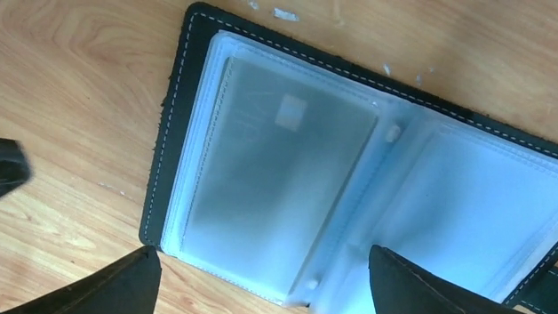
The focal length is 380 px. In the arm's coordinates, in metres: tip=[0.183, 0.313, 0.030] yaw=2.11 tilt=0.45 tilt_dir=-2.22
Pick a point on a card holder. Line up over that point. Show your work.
Card holder: at (318, 164)
Spot straight below the gripper: (254, 242)
Error right in the picture ≈ 0.025 m
Error up in the picture ≈ 0.036 m
Picture right, in the arm's axes = (cos(yaw), sin(yaw)) = (cos(2.11), sin(2.11)) = (-0.513, 0.858)
Picture up, in the arm's axes = (-sin(yaw), cos(yaw)) = (-0.858, -0.513)
Move = error right × picture right + error up × picture up = 0.025 × (-0.513, 0.858) + 0.036 × (-0.858, -0.513) = (-0.044, 0.003) m
Goal = tip + move = (0.183, 0.313) + (-0.044, 0.003) = (0.139, 0.316) m
Length of the move = √((-0.044)² + 0.003²) = 0.044 m
Lined up before the move (within 0.02 m)? 0.044 ≥ 0.02, so no
